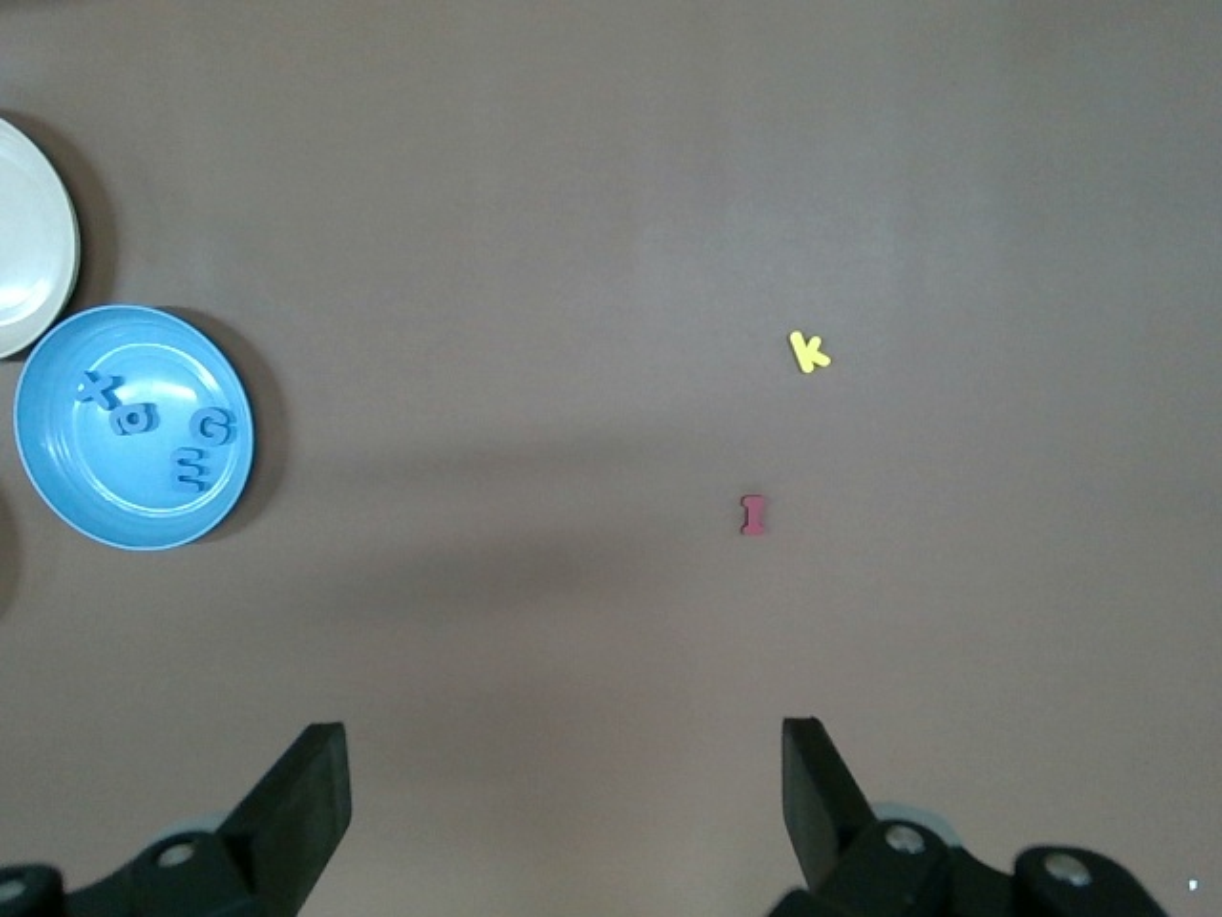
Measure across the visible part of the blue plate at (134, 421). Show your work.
Actual size ~ 19.7 cm
Edges: (134, 306), (134, 549)
Size in pixels = 549 - 306 = 243 px
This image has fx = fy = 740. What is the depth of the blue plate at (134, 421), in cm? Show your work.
Distance from the camera = focal length * actual size / size in pixels = 740 * 19.7 / 243 = 60.0 cm
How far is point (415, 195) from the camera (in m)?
0.573
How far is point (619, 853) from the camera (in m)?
0.639
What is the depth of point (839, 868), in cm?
10.0
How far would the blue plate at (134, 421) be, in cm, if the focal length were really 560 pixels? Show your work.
Distance from the camera = focal length * actual size / size in pixels = 560 * 19.7 / 243 = 45.4 cm
